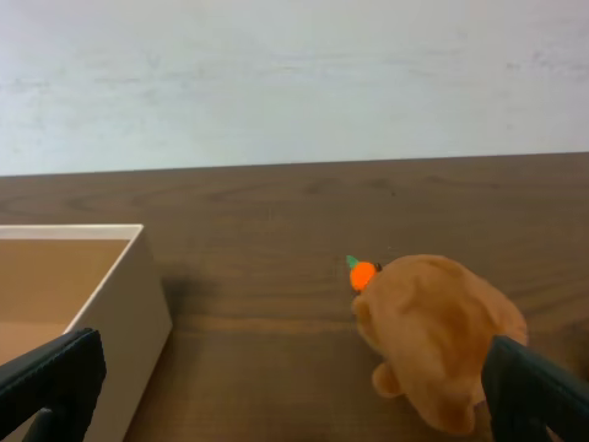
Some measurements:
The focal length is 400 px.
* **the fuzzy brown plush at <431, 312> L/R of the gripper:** right
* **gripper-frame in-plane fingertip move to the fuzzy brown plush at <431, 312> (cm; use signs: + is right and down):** 8.3, 7.5
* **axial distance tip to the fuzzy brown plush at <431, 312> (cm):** 11.7
